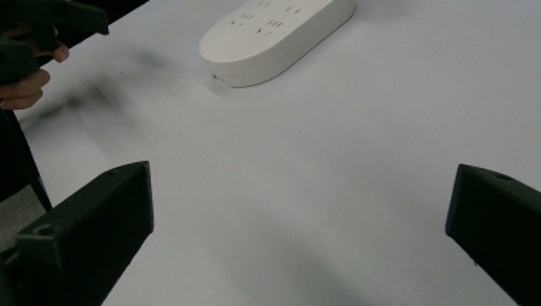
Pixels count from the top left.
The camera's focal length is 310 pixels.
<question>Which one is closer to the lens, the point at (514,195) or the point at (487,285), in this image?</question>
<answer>point at (514,195)</answer>
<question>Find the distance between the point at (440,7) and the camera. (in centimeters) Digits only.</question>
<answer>27.5</answer>
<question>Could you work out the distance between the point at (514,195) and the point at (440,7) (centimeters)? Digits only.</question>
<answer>26.6</answer>
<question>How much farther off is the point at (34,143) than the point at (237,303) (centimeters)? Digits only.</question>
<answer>17.6</answer>
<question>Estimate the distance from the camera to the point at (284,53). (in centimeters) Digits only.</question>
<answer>27.3</answer>
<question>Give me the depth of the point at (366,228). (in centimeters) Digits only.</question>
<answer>17.3</answer>
